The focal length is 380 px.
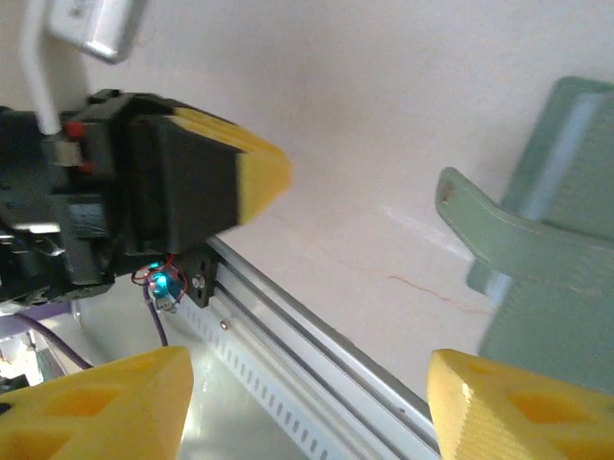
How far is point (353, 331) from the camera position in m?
0.27

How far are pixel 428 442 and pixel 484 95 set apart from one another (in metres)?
0.21

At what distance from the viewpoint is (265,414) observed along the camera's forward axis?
366mm

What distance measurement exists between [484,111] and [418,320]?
122mm

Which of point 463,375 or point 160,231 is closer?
point 463,375

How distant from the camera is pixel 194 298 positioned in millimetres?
394

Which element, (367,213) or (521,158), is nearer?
(521,158)

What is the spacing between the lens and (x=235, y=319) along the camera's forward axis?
367 millimetres

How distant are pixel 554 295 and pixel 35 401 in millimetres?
190

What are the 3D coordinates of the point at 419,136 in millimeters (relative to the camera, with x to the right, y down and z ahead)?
(61, -50, 201)

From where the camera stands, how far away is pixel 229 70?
0.972 feet

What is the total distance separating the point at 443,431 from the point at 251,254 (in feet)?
0.84

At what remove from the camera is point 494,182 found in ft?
0.59

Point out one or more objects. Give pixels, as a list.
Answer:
- card holder [566, 240]

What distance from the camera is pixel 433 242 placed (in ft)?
0.69

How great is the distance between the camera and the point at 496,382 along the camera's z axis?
72 mm

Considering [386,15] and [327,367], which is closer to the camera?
[386,15]

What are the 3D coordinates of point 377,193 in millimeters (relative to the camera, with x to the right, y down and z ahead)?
(44, -22, 227)
